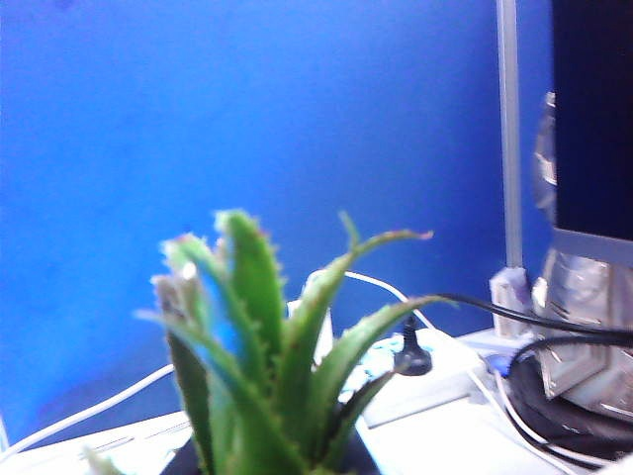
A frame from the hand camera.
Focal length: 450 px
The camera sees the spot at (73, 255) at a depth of 43.7 cm.
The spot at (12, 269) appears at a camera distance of 42.3 cm.
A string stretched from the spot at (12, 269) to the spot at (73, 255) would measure 5.4 cm.
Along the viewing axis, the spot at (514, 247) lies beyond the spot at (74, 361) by 14.3 cm.
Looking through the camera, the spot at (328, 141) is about 49.9 cm away.
